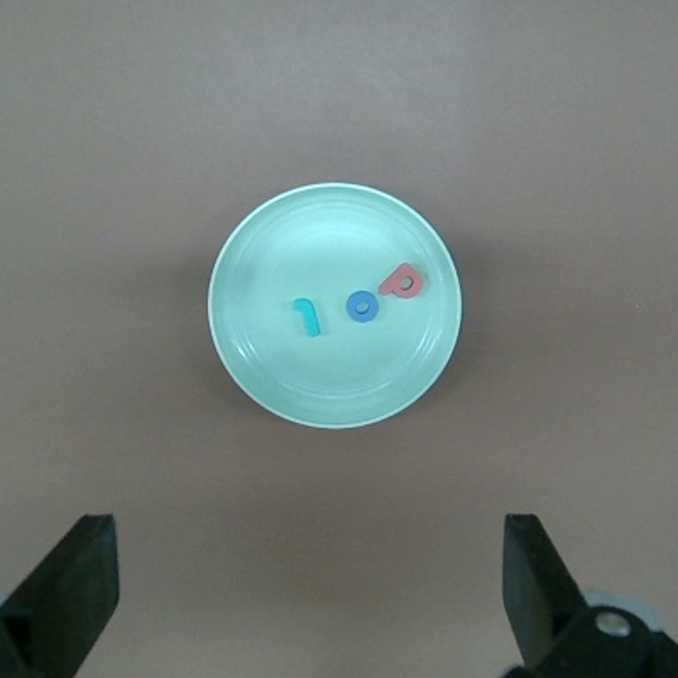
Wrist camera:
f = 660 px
The forward offset of the green plate at (249, 377) from the gripper's fingertips along the gripper's axis is 36 centimeters.
Lining my fingers up with the green plate at (249, 377) takes a sideways move of 7 centimeters to the left.
